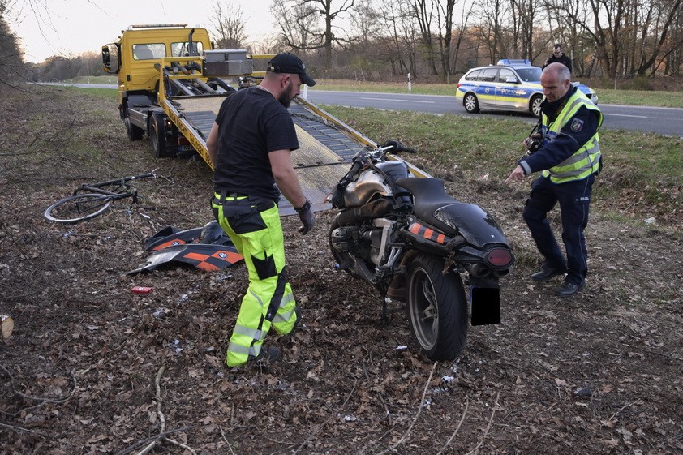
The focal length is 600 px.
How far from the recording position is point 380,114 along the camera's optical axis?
16169 mm

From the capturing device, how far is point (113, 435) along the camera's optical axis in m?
3.31

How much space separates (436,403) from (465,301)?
631 millimetres

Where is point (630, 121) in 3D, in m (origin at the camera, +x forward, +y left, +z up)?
(13.57, -6.62, 2.43)

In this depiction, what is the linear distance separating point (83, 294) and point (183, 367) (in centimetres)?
162

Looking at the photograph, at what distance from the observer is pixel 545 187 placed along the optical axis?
16.7ft

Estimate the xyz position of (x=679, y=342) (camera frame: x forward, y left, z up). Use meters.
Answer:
(4.17, -2.36, -0.80)

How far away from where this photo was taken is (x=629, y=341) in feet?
13.9

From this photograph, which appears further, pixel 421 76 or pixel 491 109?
pixel 421 76

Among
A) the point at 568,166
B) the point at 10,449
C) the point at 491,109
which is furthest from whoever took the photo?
the point at 491,109

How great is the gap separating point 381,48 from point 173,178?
37.1 m

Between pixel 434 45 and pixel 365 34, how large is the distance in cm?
516

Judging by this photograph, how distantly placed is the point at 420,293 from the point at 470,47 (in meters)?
43.4

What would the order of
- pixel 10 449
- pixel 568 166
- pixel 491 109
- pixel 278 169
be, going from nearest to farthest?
pixel 10 449, pixel 278 169, pixel 568 166, pixel 491 109

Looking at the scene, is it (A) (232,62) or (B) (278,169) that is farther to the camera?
(A) (232,62)

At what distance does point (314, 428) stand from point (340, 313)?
1.44 meters

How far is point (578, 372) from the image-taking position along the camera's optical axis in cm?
384

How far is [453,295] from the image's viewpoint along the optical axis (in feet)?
12.0

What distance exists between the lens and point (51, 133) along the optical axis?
5.94 metres

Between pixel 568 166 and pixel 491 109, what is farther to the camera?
pixel 491 109

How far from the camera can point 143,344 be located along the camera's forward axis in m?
4.23

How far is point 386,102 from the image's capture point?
21.8 m

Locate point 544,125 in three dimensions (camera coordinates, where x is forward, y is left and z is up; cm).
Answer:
(526, -179, 90)
